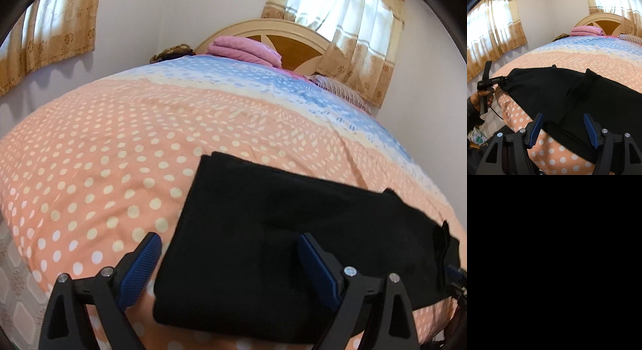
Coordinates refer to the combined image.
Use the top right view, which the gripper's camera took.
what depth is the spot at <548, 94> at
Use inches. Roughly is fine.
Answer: approximately 7 in
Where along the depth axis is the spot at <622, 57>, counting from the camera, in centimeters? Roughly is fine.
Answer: approximately 28 cm
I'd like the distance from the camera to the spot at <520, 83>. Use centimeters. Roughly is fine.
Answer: approximately 25 cm
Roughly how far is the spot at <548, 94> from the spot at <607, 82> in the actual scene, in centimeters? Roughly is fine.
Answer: approximately 12 cm
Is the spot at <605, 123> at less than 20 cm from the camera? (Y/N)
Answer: Y
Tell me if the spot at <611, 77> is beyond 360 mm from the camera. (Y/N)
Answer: N
